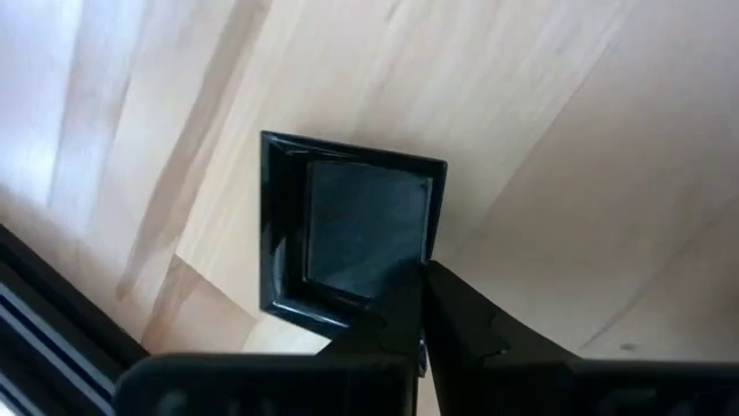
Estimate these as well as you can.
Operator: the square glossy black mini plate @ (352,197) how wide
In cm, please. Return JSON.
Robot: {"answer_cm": 5.5}
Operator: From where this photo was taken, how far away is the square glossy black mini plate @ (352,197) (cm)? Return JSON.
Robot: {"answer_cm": 11.7}
